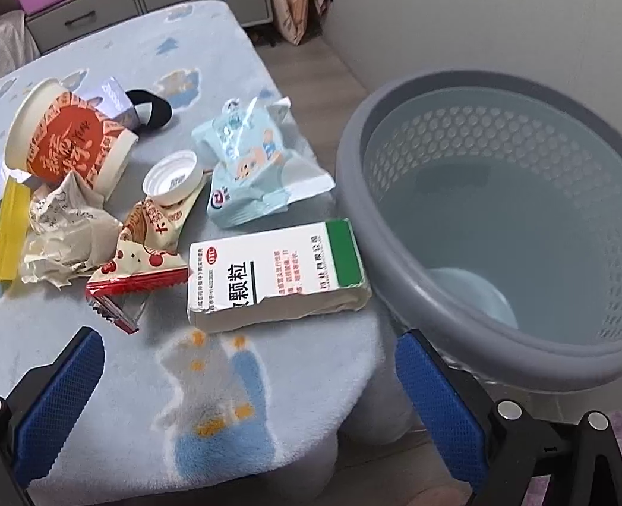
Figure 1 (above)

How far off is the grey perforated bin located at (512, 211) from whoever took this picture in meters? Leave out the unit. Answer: 0.352
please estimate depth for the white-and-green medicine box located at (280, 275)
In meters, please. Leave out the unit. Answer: 0.160
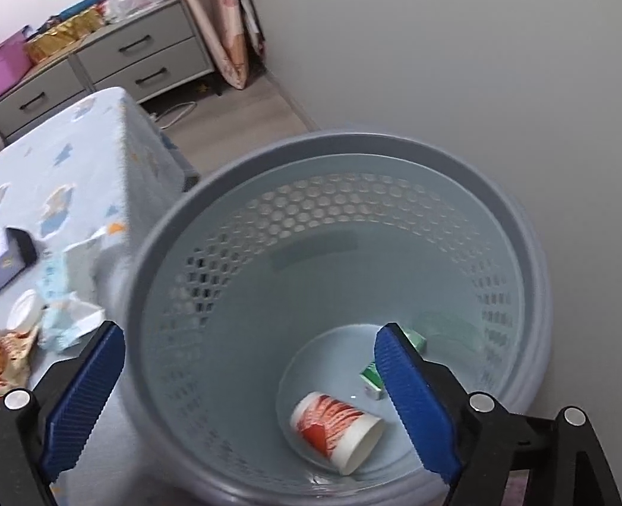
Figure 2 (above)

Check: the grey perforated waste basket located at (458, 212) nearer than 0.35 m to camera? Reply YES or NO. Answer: YES.
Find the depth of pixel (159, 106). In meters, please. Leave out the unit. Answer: 1.349
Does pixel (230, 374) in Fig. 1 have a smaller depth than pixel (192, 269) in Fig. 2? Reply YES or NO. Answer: YES.
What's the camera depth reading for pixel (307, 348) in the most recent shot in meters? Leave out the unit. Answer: 0.431
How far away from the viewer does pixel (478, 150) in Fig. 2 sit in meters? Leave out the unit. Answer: 0.367
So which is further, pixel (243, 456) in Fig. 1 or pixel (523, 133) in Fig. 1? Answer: pixel (523, 133) in Fig. 1
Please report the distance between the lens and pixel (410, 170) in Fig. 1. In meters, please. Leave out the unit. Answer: 0.322
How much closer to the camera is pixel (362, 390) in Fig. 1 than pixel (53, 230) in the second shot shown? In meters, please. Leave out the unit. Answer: 0.154
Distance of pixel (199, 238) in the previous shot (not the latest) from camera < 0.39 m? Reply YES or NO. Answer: YES.
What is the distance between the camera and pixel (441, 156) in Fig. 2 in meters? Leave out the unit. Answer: 0.233
